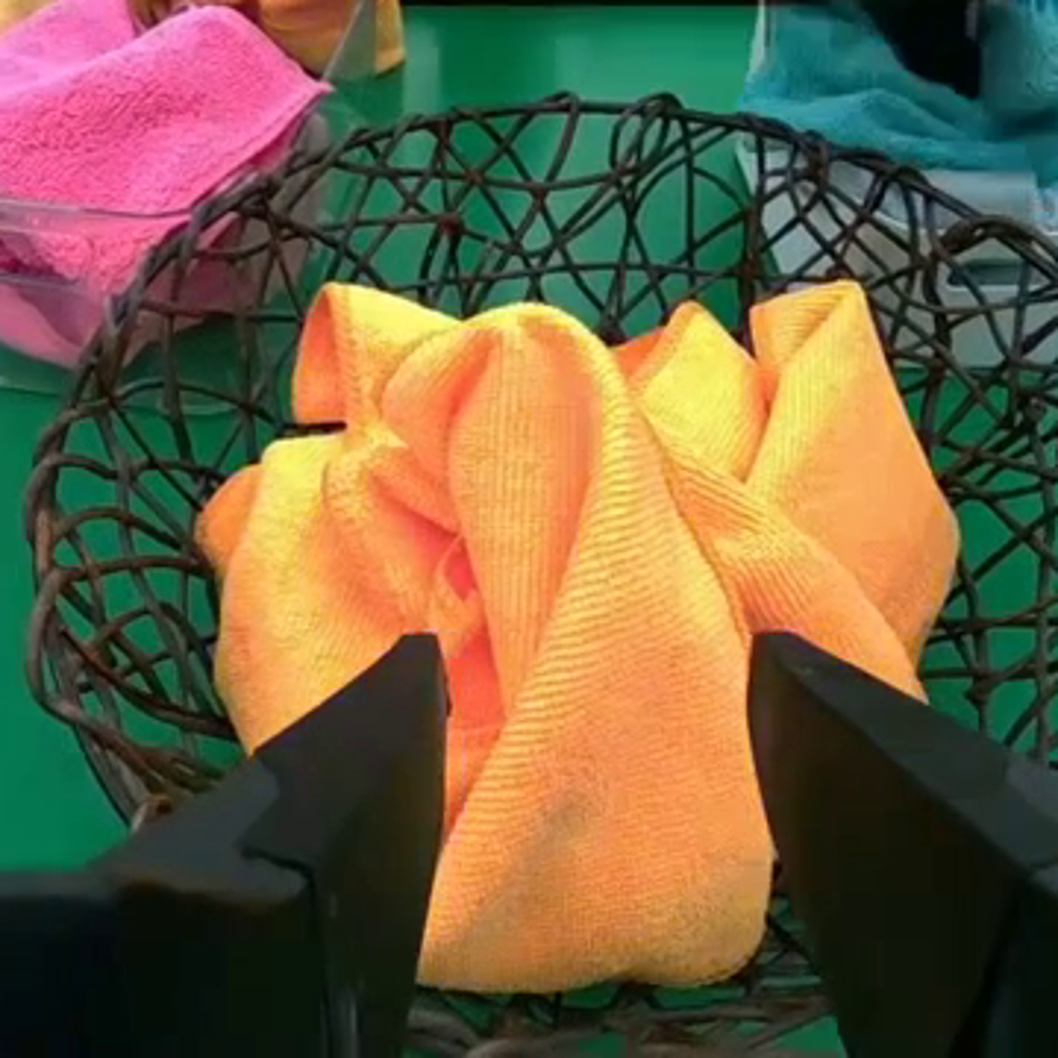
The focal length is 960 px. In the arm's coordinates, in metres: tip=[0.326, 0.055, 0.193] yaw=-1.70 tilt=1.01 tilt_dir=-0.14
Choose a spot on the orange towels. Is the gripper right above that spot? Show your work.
Orange towels: pixel (568, 559)
Where the gripper would land: (544, 939)
Gap right in the picture ~ 0.003 m
Gap up in the picture ~ 0.057 m
Picture right, in the arm's axes = (cos(yaw), sin(yaw)) = (cos(-1.70), sin(-1.70)) = (-0.129, -0.992)
Picture up, in the arm's axes = (-sin(yaw), cos(yaw)) = (0.992, -0.129)
Move = gap right * picture right + gap up * picture up = 0.003 * (-0.129, -0.992) + 0.057 * (0.992, -0.129) = (0.056, -0.010) m
Goal = tip + move = (0.326, 0.055) + (0.056, -0.010) = (0.382, 0.045) m
Distance to move = sqrt(0.056**2 + (-0.010)**2) = 0.057 m
Lined up (within 0.02 m)? 0.057 >= 0.02, so no
